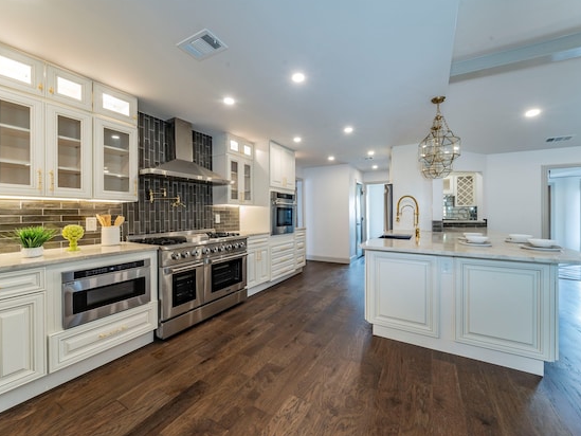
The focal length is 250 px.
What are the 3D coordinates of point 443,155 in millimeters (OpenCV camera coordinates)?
(1713, -700, 2677)

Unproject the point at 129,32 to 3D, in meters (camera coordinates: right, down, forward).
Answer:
(-1.08, -1.26, 1.70)

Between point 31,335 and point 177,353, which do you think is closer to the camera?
point 31,335

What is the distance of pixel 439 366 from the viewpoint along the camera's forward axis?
200cm

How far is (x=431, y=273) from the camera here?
2.25m

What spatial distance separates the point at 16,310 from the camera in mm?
1680

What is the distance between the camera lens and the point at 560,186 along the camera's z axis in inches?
253

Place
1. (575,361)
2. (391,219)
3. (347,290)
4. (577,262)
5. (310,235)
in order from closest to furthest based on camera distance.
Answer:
(577,262), (575,361), (347,290), (391,219), (310,235)

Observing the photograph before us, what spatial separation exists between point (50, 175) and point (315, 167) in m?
5.28

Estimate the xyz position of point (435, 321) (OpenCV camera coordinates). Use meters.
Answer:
(1.34, 0.95, 2.22)

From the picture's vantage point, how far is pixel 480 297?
2048 mm

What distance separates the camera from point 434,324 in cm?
223

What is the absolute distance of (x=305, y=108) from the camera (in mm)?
2896

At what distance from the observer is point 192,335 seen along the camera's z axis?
260 cm

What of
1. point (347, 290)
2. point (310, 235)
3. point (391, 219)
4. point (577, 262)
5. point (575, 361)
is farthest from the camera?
point (310, 235)

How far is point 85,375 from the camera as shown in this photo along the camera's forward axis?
201 centimetres

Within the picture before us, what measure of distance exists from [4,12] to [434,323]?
387cm

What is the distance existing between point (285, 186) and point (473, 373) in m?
3.62

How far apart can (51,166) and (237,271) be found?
2173mm

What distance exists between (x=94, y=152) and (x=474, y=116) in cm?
452

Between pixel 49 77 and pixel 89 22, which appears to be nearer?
pixel 89 22

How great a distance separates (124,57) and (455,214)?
6715 mm
